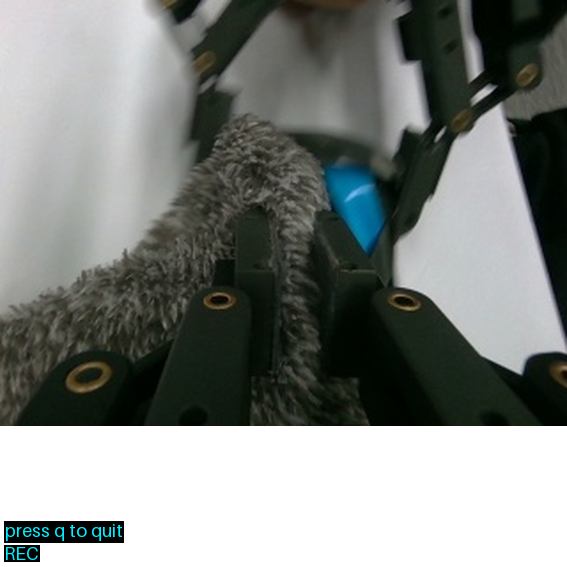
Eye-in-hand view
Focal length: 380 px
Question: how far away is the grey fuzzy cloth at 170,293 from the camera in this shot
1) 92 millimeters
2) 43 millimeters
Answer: 1

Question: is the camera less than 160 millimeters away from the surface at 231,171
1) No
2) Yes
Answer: 2

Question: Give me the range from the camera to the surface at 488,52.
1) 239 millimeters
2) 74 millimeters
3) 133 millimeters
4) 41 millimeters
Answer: 3

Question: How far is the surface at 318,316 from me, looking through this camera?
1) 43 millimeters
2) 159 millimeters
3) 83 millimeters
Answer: 3

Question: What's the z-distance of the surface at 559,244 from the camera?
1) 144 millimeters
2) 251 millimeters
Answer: 2

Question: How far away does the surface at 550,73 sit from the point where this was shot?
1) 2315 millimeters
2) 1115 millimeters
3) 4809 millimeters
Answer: 2

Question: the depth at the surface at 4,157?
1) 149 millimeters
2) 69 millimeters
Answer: 1

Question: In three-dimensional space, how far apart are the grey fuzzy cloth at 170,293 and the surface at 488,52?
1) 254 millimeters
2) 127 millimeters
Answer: 2

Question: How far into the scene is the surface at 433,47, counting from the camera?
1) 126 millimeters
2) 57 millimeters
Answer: 1

